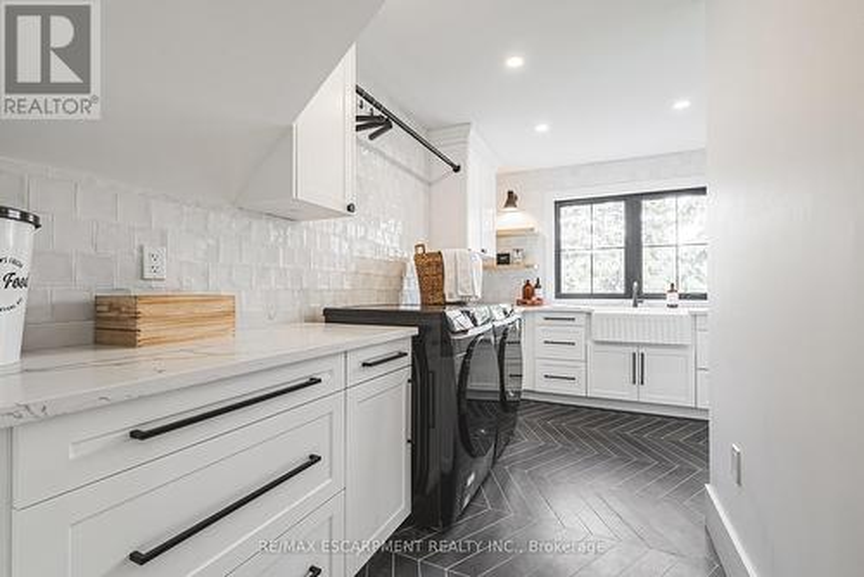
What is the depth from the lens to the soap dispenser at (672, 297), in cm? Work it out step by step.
Edges: (673, 282), (673, 308)
Physical size across the view ≈ 25.4 cm
Size in pixels = 308 - 282 = 26 px
Focal length ≈ 410 px
Depth = focal length * physical size / size in pixels = 410 * 25.4 / 26 = 400.5 cm
